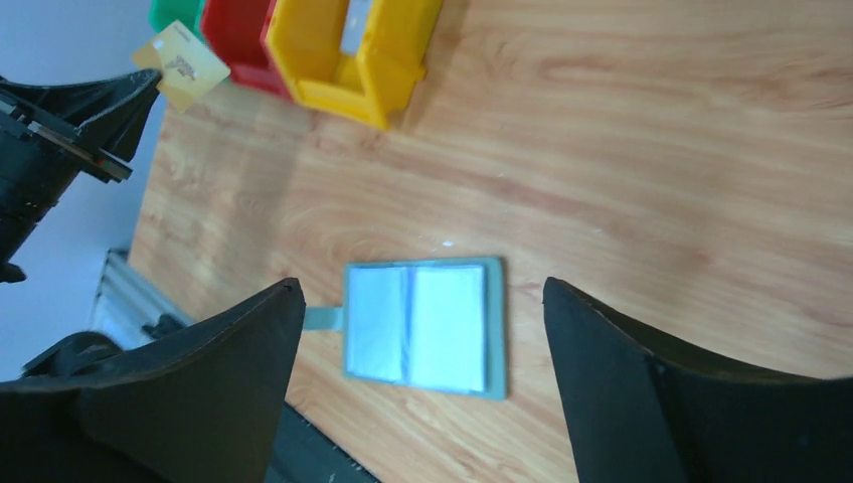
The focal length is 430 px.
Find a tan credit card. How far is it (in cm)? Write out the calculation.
Pixel: (187, 65)
Endpoints: (157, 86), (204, 44)
Size in the image = sqrt((204 - 157)^2 + (86 - 44)^2) = 63 px
True size: about 5.3 cm
Distance from the camera = focal length * true size / size in the image = 430 * 5.3 / 63 = 36.2 cm
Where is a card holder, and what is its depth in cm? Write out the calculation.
Pixel: (423, 327)
Endpoints: (424, 261), (424, 388)
Size in the image = 388 - 261 = 127 px
True size: about 10.0 cm
Distance from the camera = focal length * true size / size in the image = 430 * 10.0 / 127 = 33.9 cm
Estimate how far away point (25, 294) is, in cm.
61.5
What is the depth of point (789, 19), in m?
0.241
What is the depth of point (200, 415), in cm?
8.3
